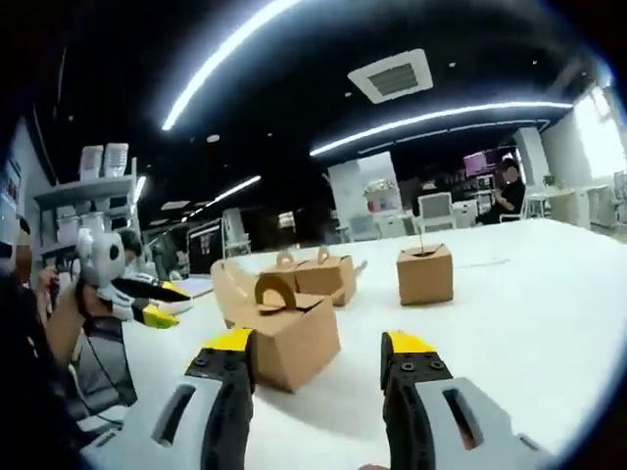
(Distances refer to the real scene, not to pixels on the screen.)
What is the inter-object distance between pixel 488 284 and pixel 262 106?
2984mm

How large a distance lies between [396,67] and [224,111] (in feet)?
7.305

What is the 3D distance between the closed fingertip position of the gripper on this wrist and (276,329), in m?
0.074

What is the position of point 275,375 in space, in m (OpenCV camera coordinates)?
(-0.044, 0.145, 0.177)

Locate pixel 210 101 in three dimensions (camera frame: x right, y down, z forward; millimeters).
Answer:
(-1342, -1674, 1908)

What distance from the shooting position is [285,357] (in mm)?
172

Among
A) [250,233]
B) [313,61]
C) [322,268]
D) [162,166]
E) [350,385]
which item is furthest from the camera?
[250,233]

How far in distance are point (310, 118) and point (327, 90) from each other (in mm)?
751

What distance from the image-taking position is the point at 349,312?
0.349 m

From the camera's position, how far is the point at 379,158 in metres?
4.032

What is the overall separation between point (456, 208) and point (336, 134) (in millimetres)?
2502

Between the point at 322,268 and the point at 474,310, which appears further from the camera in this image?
the point at 322,268

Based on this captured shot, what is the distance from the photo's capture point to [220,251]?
749 millimetres

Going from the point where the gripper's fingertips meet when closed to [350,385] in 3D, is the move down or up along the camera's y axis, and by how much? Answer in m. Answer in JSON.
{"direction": "down", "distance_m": 0.100}

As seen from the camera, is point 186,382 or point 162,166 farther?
point 162,166

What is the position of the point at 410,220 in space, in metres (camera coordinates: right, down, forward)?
(1.514, -0.250, 3.145)

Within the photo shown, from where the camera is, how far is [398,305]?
331mm

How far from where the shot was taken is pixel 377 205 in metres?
4.068

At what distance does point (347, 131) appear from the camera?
3526mm

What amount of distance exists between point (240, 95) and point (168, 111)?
935 mm

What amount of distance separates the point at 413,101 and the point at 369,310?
3437 mm

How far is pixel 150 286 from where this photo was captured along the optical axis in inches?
8.97

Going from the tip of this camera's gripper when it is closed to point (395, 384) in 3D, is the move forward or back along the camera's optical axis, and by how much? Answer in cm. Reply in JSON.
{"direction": "back", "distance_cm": 6.7}

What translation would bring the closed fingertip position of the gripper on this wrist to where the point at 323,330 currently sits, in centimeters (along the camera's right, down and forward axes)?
(-0.5, 5.3, 9.3)

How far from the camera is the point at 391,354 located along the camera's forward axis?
82 mm

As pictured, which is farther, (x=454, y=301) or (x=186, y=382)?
(x=454, y=301)

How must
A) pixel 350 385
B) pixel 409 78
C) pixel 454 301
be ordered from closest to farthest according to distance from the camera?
pixel 350 385
pixel 454 301
pixel 409 78
